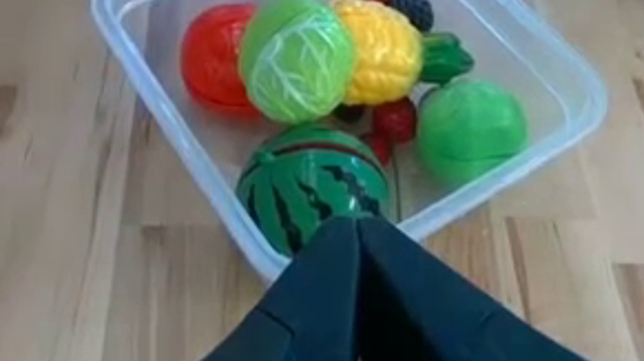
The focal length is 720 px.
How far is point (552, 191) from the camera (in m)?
0.37
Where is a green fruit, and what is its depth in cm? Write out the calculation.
Pixel: (297, 47)
Opposite edges: (241, 38), (347, 79)
Size in pixels = √((347 − 241)² + (79 − 38)²) = 114 px
Physical size ≈ 4.7 cm
Depth = focal length × physical size / size in pixels = 720 × 4.7 / 114 = 29.7 cm
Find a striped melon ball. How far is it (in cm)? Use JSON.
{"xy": [313, 180], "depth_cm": 27.5}
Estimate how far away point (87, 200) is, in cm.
33.5
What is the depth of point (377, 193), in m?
0.28
